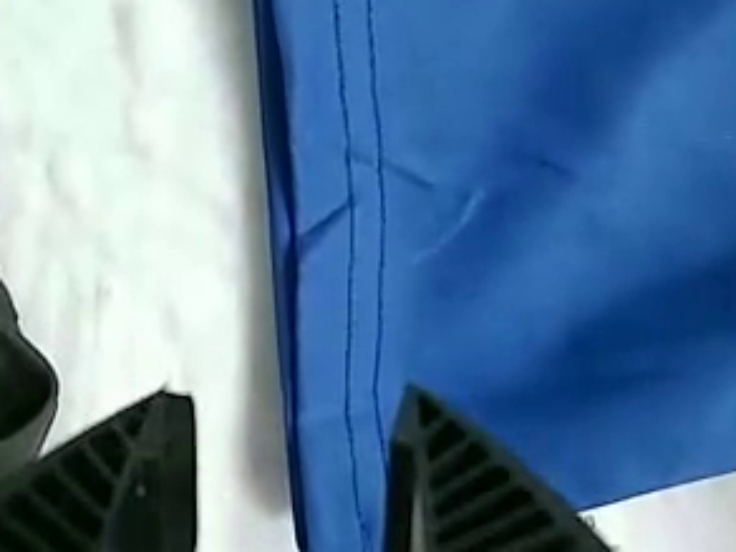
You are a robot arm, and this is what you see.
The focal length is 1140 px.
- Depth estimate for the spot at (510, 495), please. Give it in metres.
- 0.113 metres.
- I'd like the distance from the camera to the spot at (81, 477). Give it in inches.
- 4.5 inches.
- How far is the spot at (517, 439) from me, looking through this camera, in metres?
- 0.254 metres.
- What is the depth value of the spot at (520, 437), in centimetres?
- 25.5 centimetres.
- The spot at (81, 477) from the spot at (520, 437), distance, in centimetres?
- 15.4 centimetres.
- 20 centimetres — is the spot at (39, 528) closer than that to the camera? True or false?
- True.
